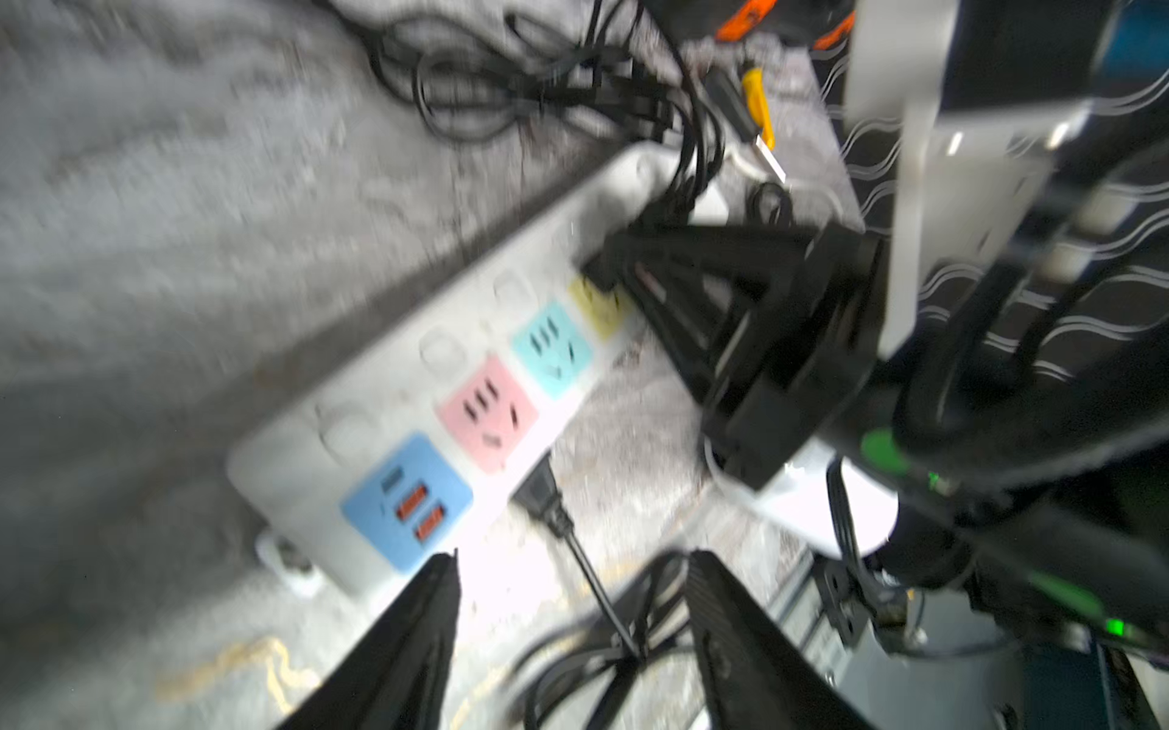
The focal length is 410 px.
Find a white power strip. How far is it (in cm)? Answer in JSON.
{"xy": [383, 472], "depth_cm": 14.2}
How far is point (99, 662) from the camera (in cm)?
11.9
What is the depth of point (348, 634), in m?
0.153
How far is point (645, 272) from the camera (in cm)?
18.2
